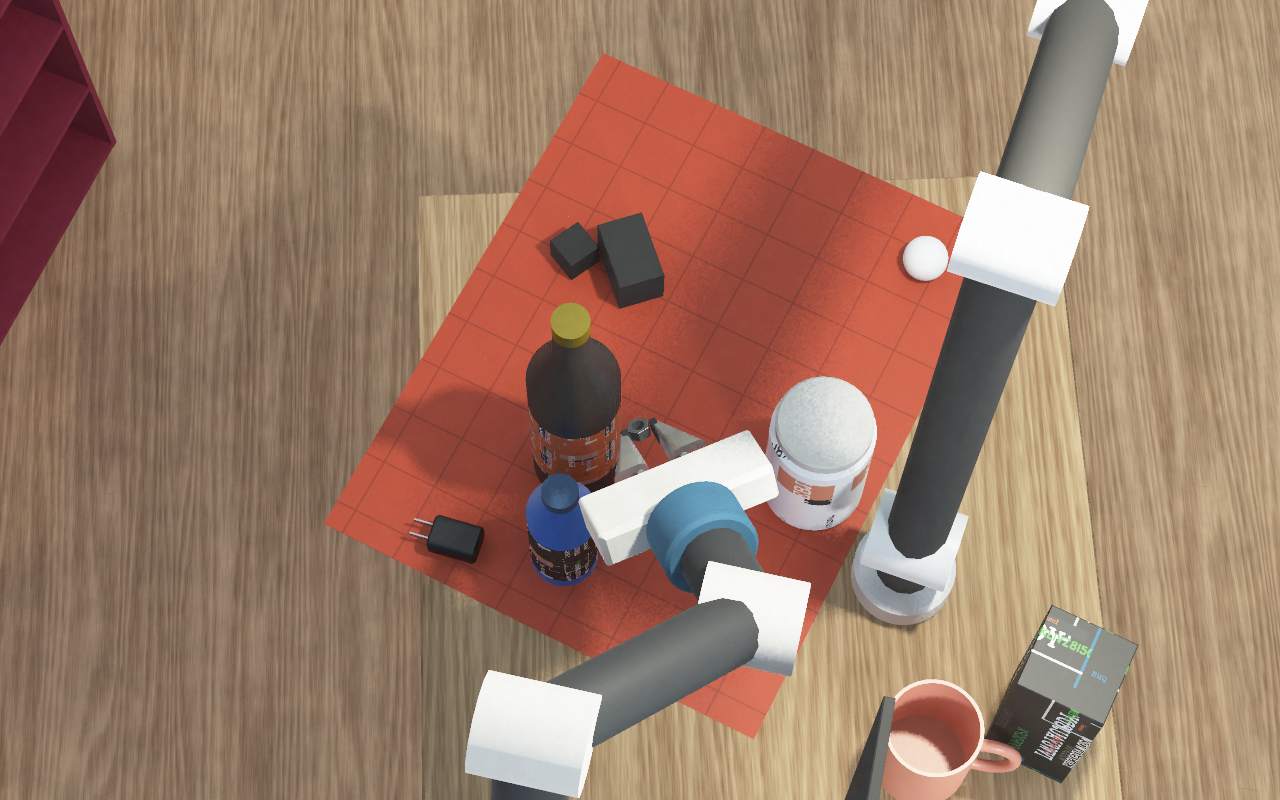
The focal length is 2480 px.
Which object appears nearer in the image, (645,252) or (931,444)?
(931,444)

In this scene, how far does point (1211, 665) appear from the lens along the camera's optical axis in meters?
2.972

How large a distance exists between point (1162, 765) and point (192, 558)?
3.892 ft

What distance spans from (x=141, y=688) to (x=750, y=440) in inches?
54.10

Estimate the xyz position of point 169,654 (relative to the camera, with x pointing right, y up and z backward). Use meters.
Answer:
(-0.562, -0.304, -2.969)

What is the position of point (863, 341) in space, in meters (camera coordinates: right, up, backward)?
(0.197, 0.052, -2.188)

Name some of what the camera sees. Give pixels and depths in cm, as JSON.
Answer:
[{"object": "block", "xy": [574, 250], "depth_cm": 218.5}, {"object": "box", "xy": [630, 260], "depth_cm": 216.5}]

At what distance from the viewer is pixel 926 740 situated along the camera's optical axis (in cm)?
205.3

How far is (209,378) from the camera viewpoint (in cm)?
310.0

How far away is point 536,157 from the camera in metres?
3.217

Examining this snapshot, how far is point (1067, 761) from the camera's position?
1.983 m

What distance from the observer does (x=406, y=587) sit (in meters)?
3.002

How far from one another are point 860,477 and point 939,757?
24.1 centimetres

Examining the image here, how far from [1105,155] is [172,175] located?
1.208 meters

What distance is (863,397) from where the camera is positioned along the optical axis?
200.7 cm

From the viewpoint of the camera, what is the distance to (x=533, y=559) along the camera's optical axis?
2.084 m

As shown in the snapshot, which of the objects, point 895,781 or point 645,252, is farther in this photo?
point 645,252
